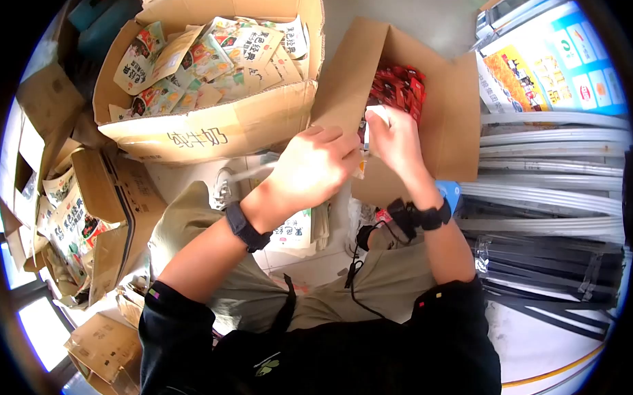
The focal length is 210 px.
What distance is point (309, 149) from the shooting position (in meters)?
0.223

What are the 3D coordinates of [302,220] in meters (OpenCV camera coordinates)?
(-0.047, 0.078, 0.728)

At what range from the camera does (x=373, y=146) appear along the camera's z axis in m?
0.295

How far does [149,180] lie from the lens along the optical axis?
0.640 metres

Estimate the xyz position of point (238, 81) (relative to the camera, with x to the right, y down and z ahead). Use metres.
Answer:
(-0.231, -0.342, 0.519)

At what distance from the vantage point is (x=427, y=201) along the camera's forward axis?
26.9 centimetres

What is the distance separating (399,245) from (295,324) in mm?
289

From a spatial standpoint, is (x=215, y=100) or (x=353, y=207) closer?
(x=215, y=100)

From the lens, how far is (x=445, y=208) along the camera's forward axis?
10.63 inches

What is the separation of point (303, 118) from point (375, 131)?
25.5cm

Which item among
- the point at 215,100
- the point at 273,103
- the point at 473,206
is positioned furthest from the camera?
the point at 473,206

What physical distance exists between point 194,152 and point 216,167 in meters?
0.297

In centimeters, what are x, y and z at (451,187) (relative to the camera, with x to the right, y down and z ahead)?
(57.7, -4.3, 76.2)

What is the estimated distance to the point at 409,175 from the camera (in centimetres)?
26.8

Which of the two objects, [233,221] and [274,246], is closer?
[233,221]

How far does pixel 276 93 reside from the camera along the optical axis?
1.131 feet

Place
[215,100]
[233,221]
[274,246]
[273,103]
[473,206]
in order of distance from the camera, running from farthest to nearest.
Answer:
[473,206] > [274,246] > [215,100] > [273,103] > [233,221]

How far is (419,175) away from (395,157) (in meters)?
0.043

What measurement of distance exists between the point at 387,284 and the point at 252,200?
1.147 feet

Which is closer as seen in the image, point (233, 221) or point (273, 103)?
point (233, 221)

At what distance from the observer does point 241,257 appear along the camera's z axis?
0.773 ft

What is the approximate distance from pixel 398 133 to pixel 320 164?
129 millimetres

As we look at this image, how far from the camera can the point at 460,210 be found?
94.3 cm
